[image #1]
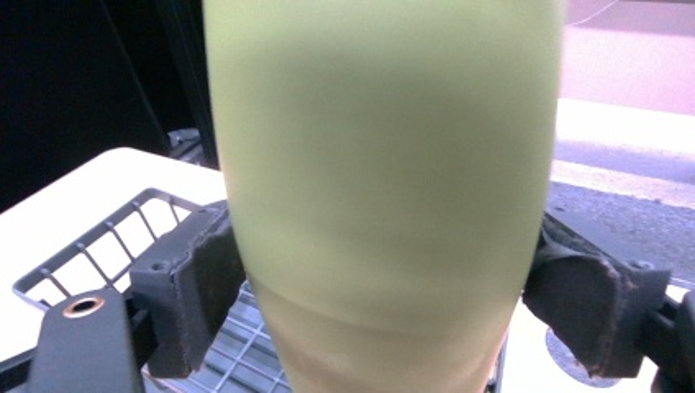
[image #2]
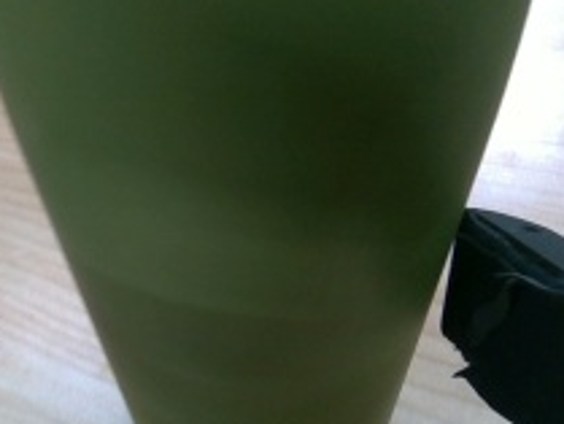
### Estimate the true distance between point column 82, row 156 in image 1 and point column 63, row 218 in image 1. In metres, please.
roughly 0.868 meters

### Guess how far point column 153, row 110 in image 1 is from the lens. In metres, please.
About 1.282 meters.

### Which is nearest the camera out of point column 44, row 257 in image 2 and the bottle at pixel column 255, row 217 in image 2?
I'd say the bottle at pixel column 255, row 217 in image 2.

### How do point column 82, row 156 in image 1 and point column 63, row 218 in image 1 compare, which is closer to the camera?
Pretty sure it's point column 63, row 218 in image 1.

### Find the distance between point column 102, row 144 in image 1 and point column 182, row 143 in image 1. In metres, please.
About 0.538 meters apart.

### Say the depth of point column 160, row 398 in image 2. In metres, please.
It's about 0.117 meters away.

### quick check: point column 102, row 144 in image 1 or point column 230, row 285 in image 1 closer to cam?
Pretty sure it's point column 230, row 285 in image 1.

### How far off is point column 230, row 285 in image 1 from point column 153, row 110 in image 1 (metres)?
Estimated: 1.412 meters.

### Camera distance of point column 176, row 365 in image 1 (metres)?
Looks like 0.071 meters.

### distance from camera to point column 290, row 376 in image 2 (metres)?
0.105 meters from the camera.

